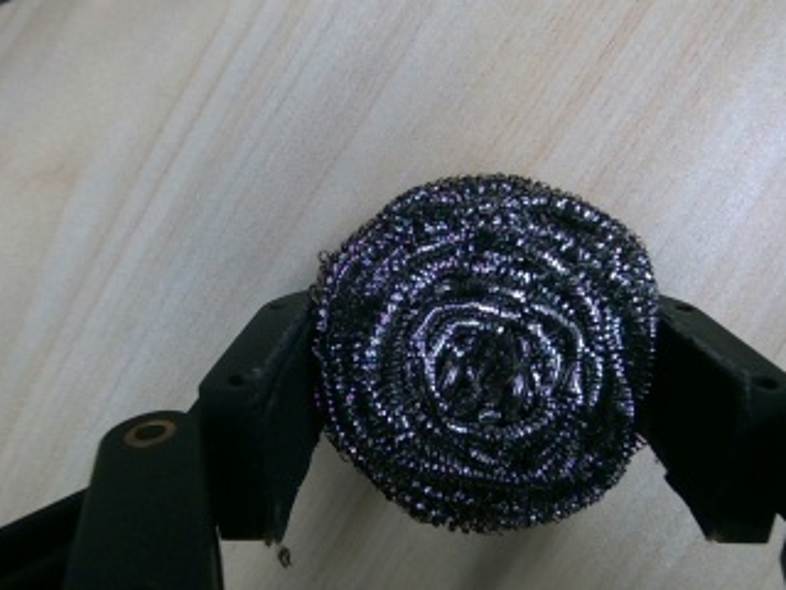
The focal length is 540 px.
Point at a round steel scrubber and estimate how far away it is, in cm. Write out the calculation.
Position in the image: (487, 293)
Endpoints: (486, 178), (486, 532)
Apparent span = 532 - 178 = 354 px
Physical span: about 5.6 cm
Depth = focal length * physical span / apparent span = 540 * 5.6 / 354 = 8.5 cm
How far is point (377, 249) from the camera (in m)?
0.084
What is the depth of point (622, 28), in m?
0.117
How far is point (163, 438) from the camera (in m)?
0.065
